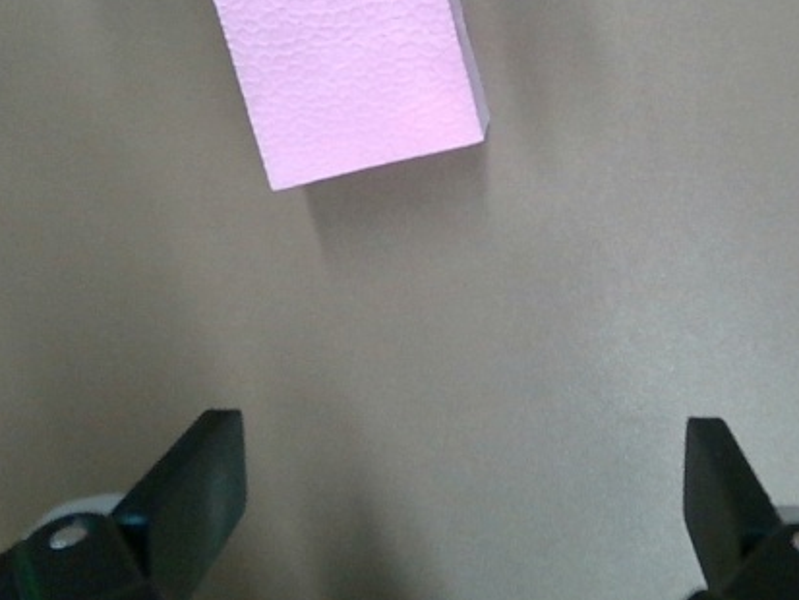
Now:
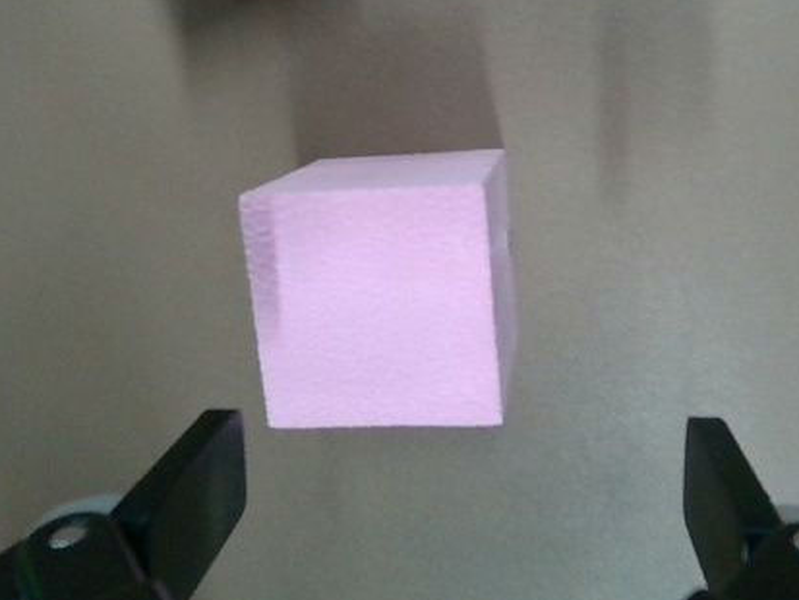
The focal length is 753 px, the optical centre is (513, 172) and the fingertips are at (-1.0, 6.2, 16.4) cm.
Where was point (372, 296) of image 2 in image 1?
[344, 41]
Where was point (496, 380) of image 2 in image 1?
[471, 104]
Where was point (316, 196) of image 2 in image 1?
out of view
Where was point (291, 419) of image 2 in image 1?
[289, 176]
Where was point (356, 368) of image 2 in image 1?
[341, 114]
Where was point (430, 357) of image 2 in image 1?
[407, 90]
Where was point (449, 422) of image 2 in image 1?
[437, 150]
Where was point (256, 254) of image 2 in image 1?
[231, 23]
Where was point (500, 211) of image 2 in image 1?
out of view
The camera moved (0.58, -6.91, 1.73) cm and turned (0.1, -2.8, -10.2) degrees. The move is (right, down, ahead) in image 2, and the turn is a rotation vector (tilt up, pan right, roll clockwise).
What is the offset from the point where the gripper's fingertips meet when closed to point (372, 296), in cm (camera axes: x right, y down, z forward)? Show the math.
Same point in image 1: (344, 41)
Lens distortion: small
Corrected for the turn = (344, 41) rotated by (-0.1, 2.8, 10.2) degrees = (408, 19)
Parallax in y = 19 − 296 = -277 px
Pixels from centre = 19 − 172 = -153 px
Depth = (focal length × move down − pixels from centre × move ahead) / parallax = (753 × (-6.91) − (-153) × 1.73) / (-277) = (-5203.23 − (-264.69)) / (-277) = -4938.54 / (-277) = 17.8 cm
Right of the camera = (x − centre x) × depth / focal length = (372 − 513) × 17.8 / 753 = -3.3 cm
Down from the camera = (y − centre y) × depth / focal length = (296 − 172) × 17.8 / 753 = 2.9 cm
Offset = (right, down, depth) − fingertips = (-3.3, 2.9, 17.8) − (-1.0, 6.2, 16.4) = (-2.3, -3.3, 1.4) cm
Between the fingers? no
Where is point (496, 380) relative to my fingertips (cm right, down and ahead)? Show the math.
Same point in image 1: (471, 104)
Lens distortion: small
Corrected for the turn = (471, 104) rotated by (-0.1, 2.8, 10.2) degrees = (520, 102)
Parallax in y = 102 − 380 = -278 px
Pixels from centre = 102 − 172 = -70 px
Depth = (focal length × move down − pixels from centre × move ahead) / parallax = (753 × (-6.91) − (-70) × 1.73) / (-278) = (-5203.23 − (-121.1)) / (-278) = -5082.13 / (-278) = 18.3 cm
Right of the camera = (x − centre x) × depth / focal length = (496 − 513) × 18.3 / 753 = -0.4 cm
Down from the camera = (y − centre y) × depth / focal length = (380 − 172) × 18.3 / 753 = 5.1 cm
Offset = (right, down, depth) − fingertips = (-0.4, 5.1, 18.3) − (-1.0, 6.2, 16.4) = (0.6, -1.1, 1.9) cm
Between the fingers? no
